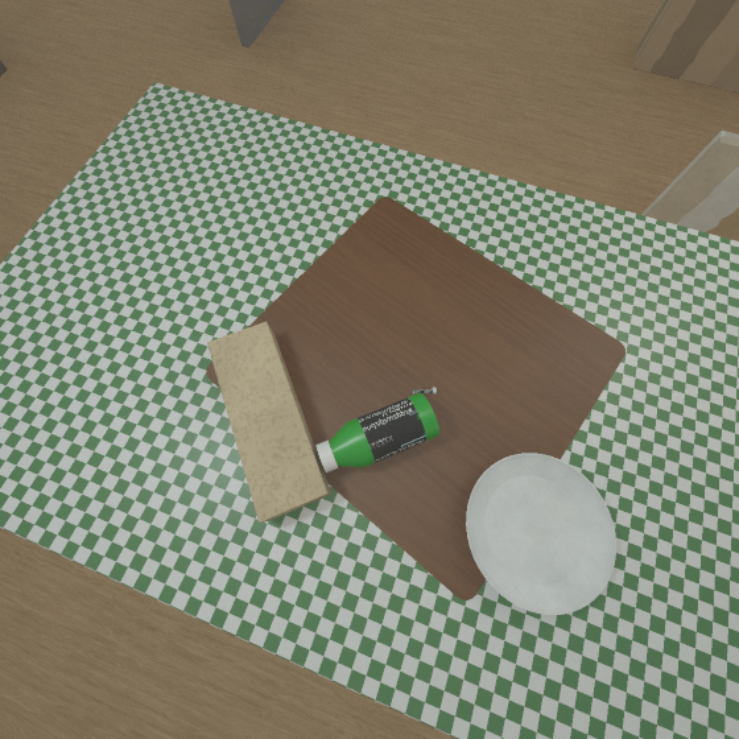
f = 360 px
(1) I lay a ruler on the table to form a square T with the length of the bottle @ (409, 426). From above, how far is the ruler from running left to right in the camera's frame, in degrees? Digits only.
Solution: 67
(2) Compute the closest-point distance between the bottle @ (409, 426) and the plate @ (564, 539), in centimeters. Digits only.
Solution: 5.9
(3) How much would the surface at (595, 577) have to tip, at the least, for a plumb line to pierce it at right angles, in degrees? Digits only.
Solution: 31
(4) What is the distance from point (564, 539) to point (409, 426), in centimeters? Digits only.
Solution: 19.3
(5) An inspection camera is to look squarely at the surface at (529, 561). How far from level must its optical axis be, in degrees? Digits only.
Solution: 90
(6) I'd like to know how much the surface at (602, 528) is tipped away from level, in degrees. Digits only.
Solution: 30
